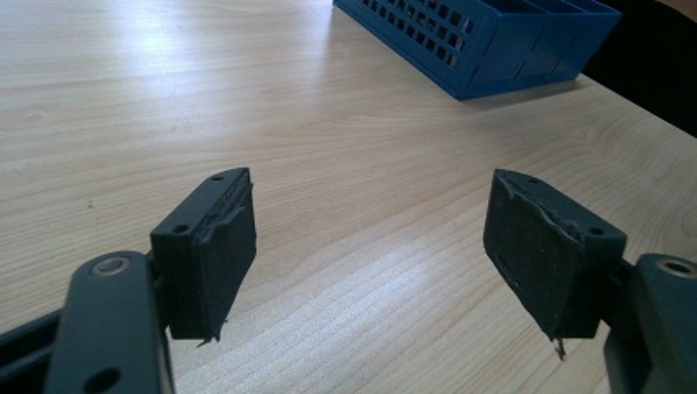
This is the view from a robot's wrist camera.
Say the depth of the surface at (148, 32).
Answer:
33.7 cm.
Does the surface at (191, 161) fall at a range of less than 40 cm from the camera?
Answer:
Yep.
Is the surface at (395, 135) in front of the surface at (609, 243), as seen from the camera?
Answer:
Nope.
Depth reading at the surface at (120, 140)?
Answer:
23.2 cm.
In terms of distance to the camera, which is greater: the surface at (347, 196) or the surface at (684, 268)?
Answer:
The surface at (347, 196).
